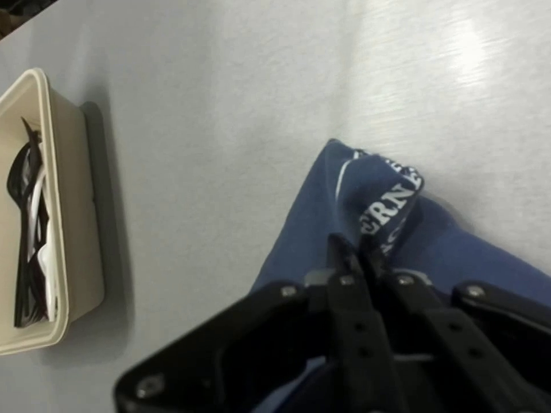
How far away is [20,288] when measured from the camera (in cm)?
38.3

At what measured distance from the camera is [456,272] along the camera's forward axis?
0.17 m

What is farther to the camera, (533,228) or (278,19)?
(278,19)

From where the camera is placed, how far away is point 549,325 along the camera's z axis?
10.4 centimetres

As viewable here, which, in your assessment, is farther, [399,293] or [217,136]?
[217,136]

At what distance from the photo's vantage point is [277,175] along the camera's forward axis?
9.68 inches

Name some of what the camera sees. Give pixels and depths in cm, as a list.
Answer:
- t-shirt (369, 190): 17.1 cm

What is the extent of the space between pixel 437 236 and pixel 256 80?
146 millimetres

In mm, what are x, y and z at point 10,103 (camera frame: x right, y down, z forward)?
(-234, -91, 371)

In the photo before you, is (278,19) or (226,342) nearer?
(226,342)

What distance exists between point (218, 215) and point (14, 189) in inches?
9.87

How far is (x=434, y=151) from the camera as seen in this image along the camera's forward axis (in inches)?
7.61

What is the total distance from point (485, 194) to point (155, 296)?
22.9 cm

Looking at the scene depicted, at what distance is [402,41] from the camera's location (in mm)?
205

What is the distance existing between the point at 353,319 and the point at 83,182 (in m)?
0.31

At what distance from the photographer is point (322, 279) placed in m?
0.14

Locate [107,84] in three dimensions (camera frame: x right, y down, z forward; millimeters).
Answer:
(-144, -105, 360)

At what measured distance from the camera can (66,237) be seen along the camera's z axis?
0.31 metres
